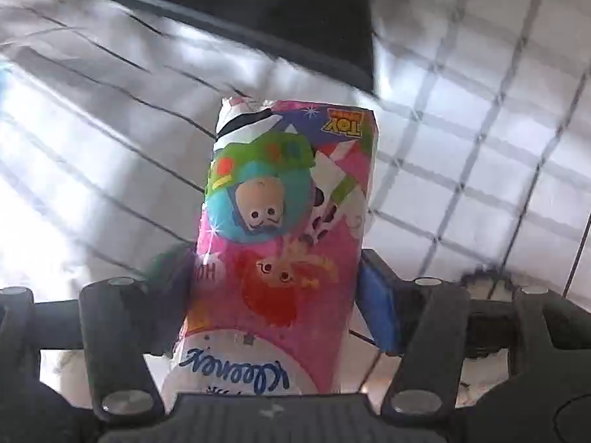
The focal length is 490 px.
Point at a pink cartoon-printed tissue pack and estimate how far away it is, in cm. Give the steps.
Position in the image: (286, 194)
Opposite edges: (198, 240), (356, 273)
Apparent span = sqrt((356 - 198)^2 + (273 - 240)^2) = 161 px
Physical span ≈ 4.2 cm
Depth = focal length * physical span / apparent span = 490 * 4.2 / 161 = 12.8 cm
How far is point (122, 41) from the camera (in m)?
0.41
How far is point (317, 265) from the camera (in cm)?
11.8
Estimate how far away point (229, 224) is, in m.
0.12
